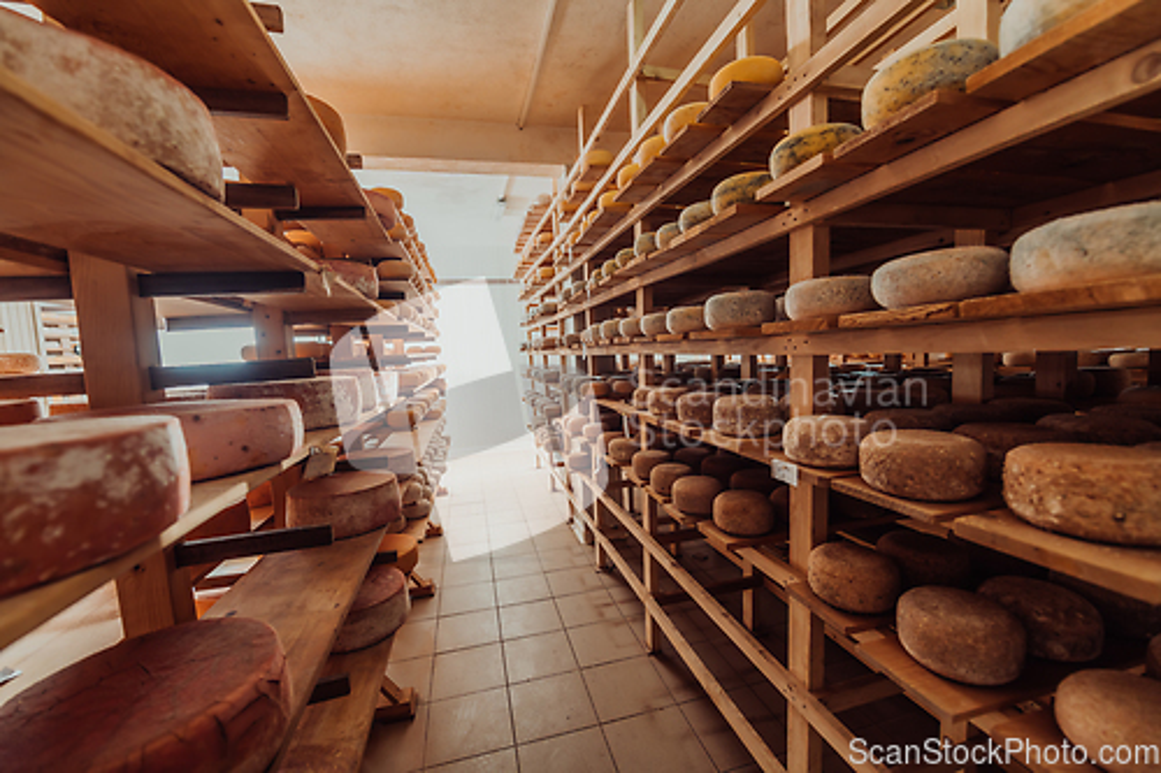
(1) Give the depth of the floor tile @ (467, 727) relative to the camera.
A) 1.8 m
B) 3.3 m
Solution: A
